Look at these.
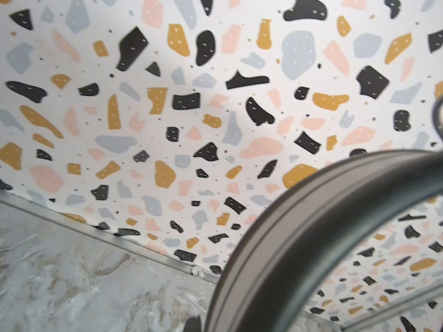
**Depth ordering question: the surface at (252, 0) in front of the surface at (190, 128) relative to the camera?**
Yes

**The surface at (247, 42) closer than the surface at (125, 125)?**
Yes

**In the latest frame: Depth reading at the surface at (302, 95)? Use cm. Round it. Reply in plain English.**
It's about 43 cm away.

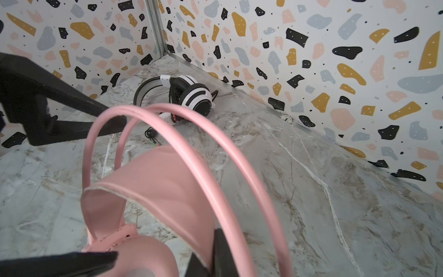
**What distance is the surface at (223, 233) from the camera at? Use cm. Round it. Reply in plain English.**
Maybe 9 cm.

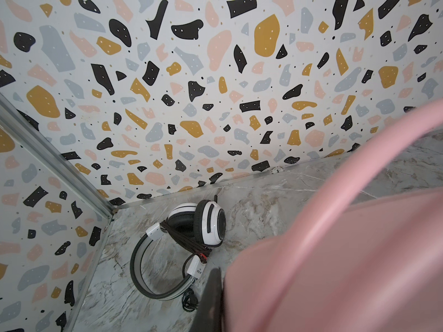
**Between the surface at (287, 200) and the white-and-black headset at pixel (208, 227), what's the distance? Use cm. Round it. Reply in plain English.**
About 23 cm, straight-line.

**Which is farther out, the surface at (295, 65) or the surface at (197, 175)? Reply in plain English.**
The surface at (197, 175) is the more distant one.

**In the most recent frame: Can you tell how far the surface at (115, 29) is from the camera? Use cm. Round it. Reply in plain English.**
I'd say 37 cm.

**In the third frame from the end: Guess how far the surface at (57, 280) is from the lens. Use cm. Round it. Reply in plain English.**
It's roughly 44 cm from the lens.

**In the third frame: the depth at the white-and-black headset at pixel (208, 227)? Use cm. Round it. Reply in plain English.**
I'd say 39 cm.

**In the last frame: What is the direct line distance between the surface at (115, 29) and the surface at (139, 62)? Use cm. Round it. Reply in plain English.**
Approximately 6 cm.

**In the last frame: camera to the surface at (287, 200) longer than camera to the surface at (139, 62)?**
Yes

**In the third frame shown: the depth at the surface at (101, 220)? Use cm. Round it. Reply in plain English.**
That's 63 cm.

